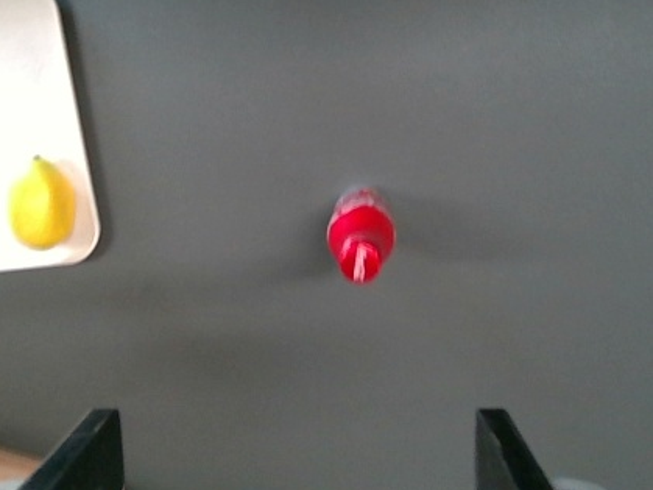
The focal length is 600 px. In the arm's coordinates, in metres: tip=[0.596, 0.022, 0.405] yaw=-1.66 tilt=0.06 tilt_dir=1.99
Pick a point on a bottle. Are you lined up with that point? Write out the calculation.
Bottle: at (362, 228)
Spot straight below the gripper: (341, 220)
Offset right in the image ~ 0.015 m
Offset up in the image ~ -0.003 m
Image right, in the arm's axes = (cos(yaw), sin(yaw)) = (cos(-1.66), sin(-1.66)) = (-0.089, -0.996)
Image up, in the arm's axes = (-sin(yaw), cos(yaw)) = (0.996, -0.089)
Move = offset right * image right + offset up * image up = 0.015 * (-0.089, -0.996) + (-0.003) * (0.996, -0.089) = (-0.004, -0.015) m
New position = tip + move = (0.596, 0.022) + (-0.004, -0.015) = (0.592, 0.007) m
Distance to move = sqrt((-0.004)**2 + (-0.015)**2) = 0.016 m
Lined up (within 0.02 m)? 0.016 < 0.02, so yes
